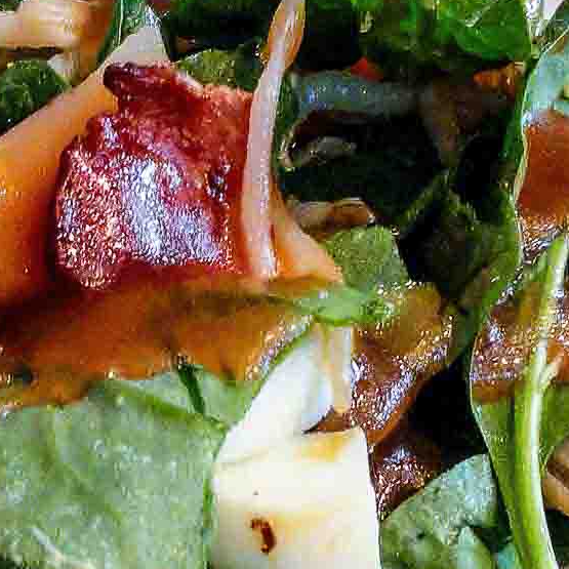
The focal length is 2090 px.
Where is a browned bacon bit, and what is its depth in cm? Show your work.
Pixel: (154, 181)
Edge pixels: (103, 288), (201, 86)
Apparent size = √((201 - 103)² + (288 - 86)²) = 225 px
True size ≈ 3.0 cm
Depth = focal length · true size / apparent size = 2090 · 3.0 / 225 = 27.9 cm
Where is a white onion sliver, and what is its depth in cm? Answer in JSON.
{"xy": [267, 129], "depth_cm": 28.7}
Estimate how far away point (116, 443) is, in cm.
26.1
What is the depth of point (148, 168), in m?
0.279
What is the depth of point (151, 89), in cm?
28.4
